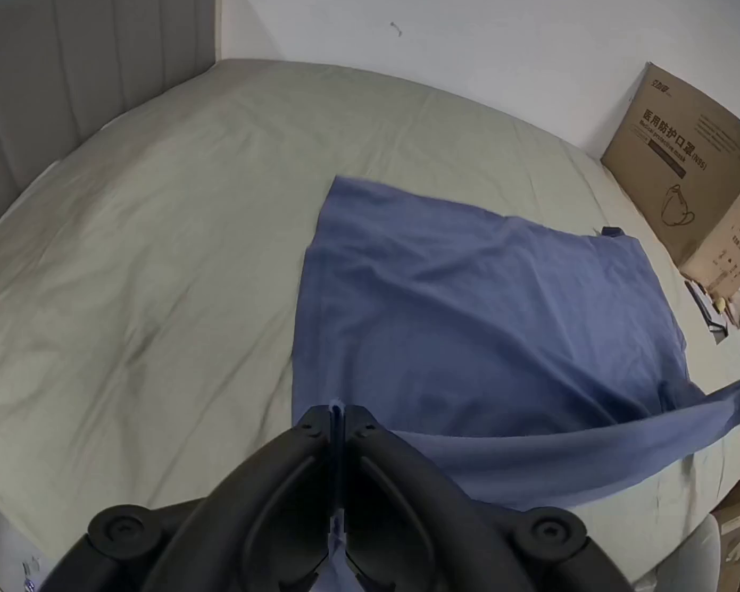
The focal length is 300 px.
the spot at (x=496, y=327) camera distance = 28.4 cm
the spot at (x=352, y=292) camera distance = 27.2 cm
the spot at (x=562, y=345) camera distance = 29.4 cm
the spot at (x=384, y=516) camera distance = 6.8 cm
